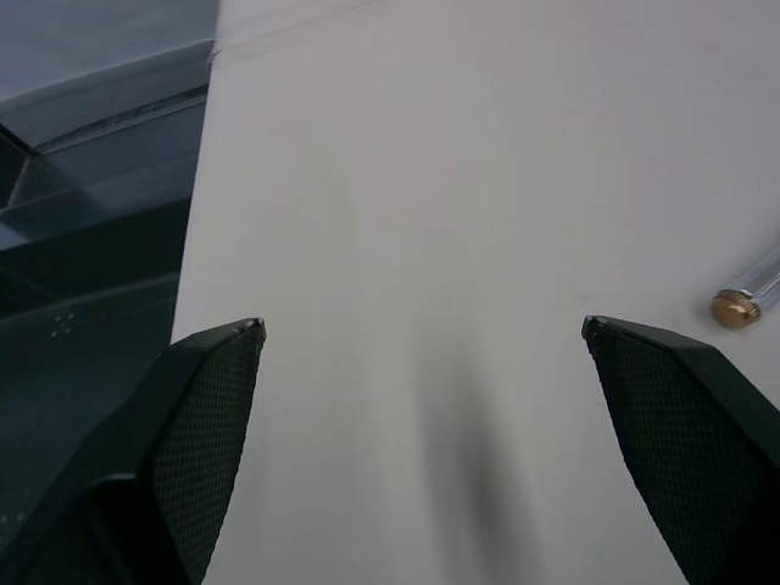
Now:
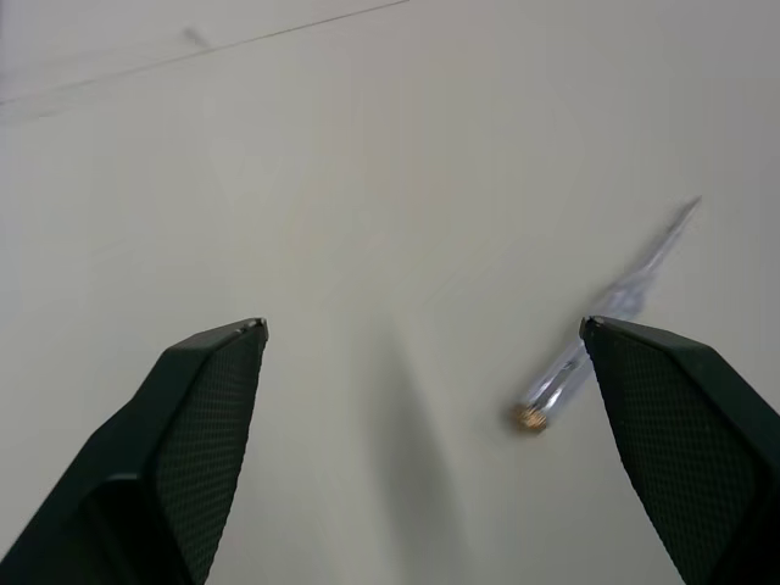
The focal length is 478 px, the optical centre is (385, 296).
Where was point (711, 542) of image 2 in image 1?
on the gripper
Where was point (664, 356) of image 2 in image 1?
on the gripper
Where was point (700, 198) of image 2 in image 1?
out of view
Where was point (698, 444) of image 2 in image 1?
on the gripper
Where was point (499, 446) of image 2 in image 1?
hidden
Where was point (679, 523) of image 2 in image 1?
on the gripper
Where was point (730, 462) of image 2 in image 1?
on the gripper
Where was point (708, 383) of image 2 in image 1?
on the gripper
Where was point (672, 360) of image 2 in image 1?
on the gripper
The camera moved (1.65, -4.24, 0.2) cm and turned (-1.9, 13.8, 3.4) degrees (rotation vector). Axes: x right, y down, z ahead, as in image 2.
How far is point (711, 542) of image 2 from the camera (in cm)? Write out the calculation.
Match in image 1: it moves with the camera, so can't triangulate
Depth by eye ~ 6.3 cm
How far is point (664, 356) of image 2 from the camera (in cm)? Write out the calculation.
Match in image 1: it moves with the camera, so can't triangulate
Depth by eye ~ 7.2 cm
